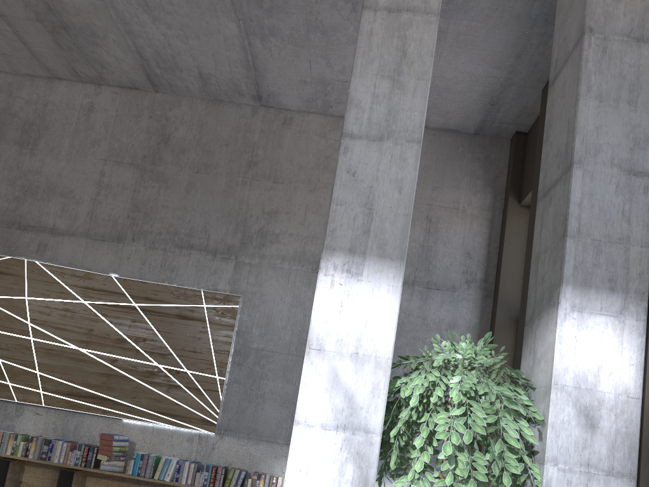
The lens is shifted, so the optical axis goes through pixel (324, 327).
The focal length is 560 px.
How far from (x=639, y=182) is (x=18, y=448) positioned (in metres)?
5.84

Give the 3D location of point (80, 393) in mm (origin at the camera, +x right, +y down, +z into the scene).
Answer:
(-2607, 706, 5930)

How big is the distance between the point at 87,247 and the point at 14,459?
2.40 m

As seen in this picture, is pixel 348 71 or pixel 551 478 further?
pixel 348 71

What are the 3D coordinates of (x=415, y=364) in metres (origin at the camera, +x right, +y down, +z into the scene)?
(0.45, 0.19, 2.73)

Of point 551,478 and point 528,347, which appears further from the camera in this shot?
point 528,347

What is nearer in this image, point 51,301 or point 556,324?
point 556,324

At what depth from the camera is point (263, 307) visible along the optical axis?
20.1 feet

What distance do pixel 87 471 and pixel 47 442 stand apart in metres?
0.51

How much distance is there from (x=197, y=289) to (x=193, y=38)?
2526 mm

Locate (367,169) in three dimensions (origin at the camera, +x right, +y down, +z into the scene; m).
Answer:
(0.21, -0.78, 2.75)

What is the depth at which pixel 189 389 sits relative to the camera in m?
5.97

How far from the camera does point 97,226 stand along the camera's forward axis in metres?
6.34

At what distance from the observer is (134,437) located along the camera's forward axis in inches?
233

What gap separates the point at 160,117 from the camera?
6549 mm

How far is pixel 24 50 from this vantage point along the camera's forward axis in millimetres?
6174

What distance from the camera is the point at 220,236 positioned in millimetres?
6282

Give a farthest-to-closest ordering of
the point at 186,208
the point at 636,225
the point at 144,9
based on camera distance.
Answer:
the point at 186,208, the point at 144,9, the point at 636,225

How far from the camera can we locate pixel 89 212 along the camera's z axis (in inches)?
251

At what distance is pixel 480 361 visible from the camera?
2.69 metres

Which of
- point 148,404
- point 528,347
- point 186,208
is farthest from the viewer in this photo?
point 186,208

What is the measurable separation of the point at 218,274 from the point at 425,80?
151 inches

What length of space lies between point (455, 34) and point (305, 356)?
3757 millimetres
